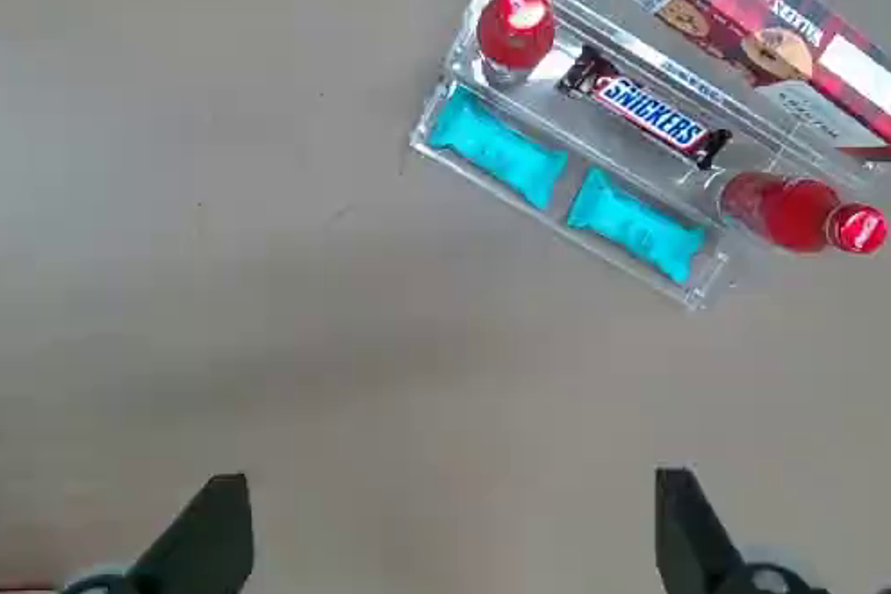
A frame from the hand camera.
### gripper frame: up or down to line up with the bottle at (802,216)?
Up.

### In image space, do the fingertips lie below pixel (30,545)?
No.

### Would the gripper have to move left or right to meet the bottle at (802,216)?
Right.

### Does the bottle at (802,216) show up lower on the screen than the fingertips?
No.

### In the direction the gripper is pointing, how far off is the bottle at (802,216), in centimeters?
29.9 cm.

